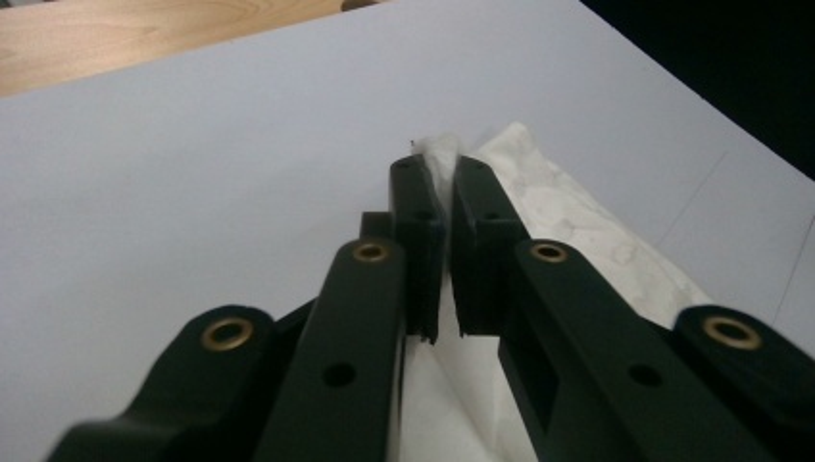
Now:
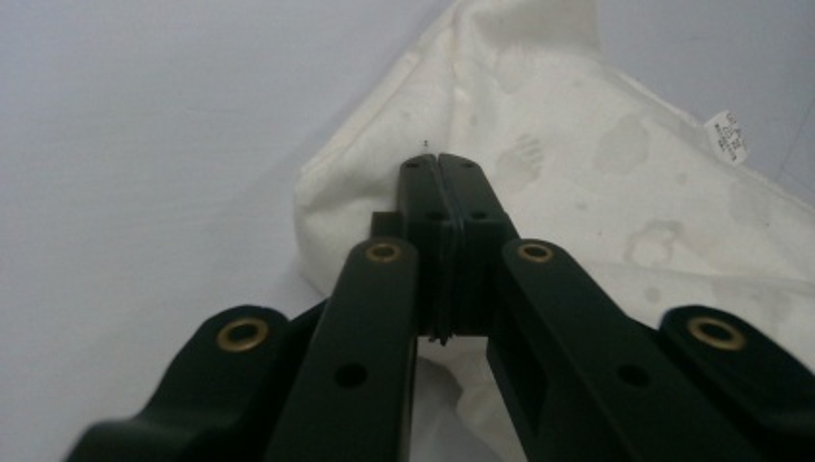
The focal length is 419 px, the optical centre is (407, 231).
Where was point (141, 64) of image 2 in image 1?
[337, 141]
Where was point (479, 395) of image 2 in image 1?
hidden
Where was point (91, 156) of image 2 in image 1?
[315, 180]
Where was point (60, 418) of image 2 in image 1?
[305, 290]
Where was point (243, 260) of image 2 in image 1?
hidden
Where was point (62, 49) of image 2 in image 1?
[301, 128]
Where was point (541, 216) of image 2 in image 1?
hidden
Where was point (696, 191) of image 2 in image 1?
[612, 249]
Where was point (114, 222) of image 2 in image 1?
[326, 211]
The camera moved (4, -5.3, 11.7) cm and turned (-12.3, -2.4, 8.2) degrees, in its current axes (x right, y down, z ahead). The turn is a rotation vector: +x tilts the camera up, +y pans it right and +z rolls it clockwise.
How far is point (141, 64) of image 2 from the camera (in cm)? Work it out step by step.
Same point in image 1: (337, 141)
Lens distortion: small
With the camera's turn undone = (337, 141) rotated by (12.3, 2.4, -8.2) degrees = (331, 53)
Shift in x = 331 - 141 = 190 px
Pixels from centre = 331 - 407 = -76 px
Depth = (focal length * move right - pixels from centre * move ahead) / shift = (419 * 4 - (-76) * 11.7) / 190 = (1676 - (-889.2)) / 190 = 2565.2 / 190 = 13.5 cm
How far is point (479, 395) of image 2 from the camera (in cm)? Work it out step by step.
Same point in image 1: hidden, so can't triangulate
Depth ~ 10.4 cm
